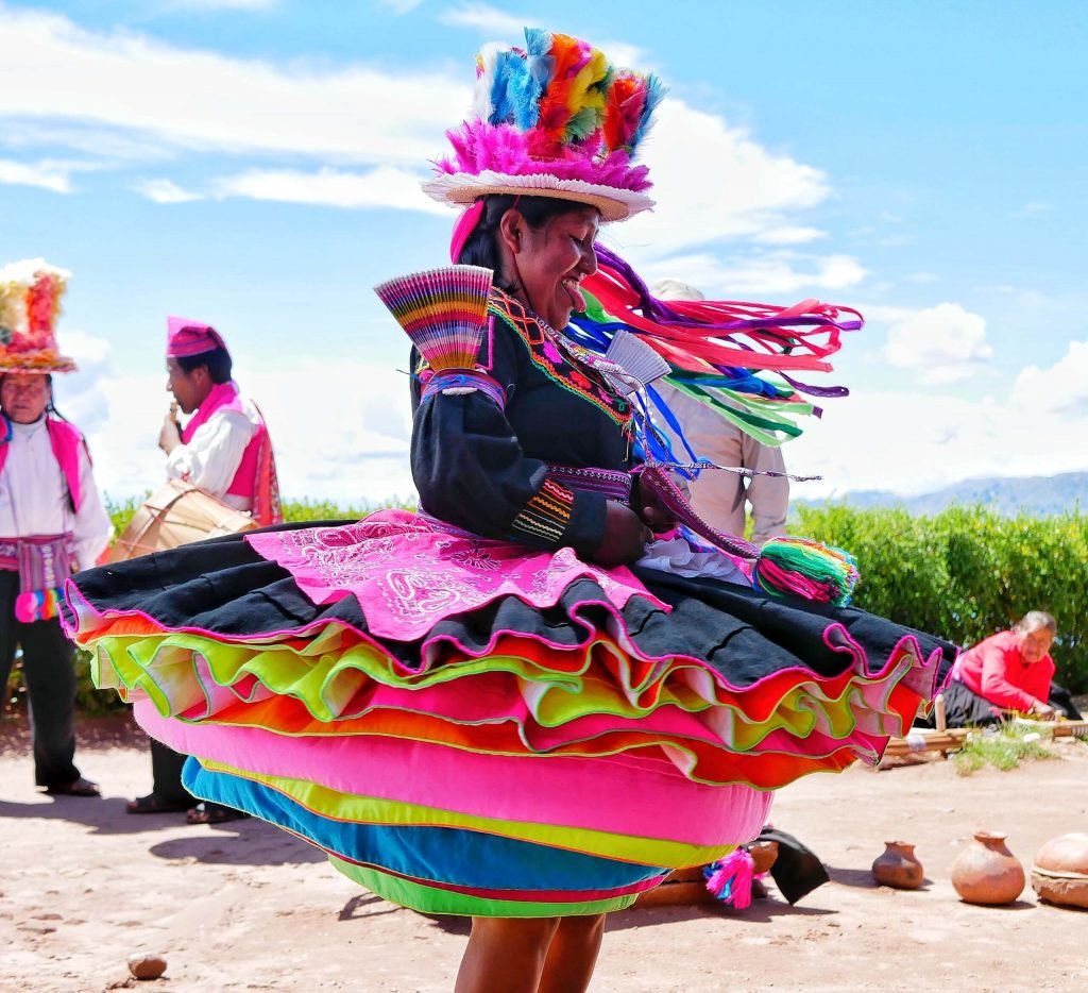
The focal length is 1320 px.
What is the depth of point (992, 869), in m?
5.137
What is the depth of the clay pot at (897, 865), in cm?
539.5
